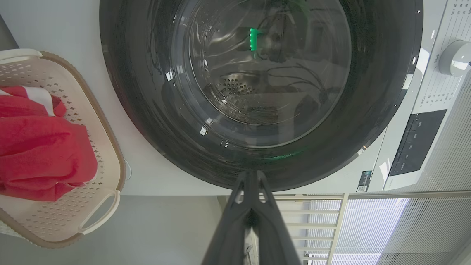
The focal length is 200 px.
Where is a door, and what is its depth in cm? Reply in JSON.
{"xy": [139, 123], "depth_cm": 37.0}
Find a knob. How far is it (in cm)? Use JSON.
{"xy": [457, 57], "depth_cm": 31.2}
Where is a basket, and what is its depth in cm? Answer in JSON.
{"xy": [110, 139], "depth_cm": 43.0}
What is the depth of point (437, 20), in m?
0.296
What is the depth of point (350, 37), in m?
0.304
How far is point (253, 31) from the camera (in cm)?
34.5
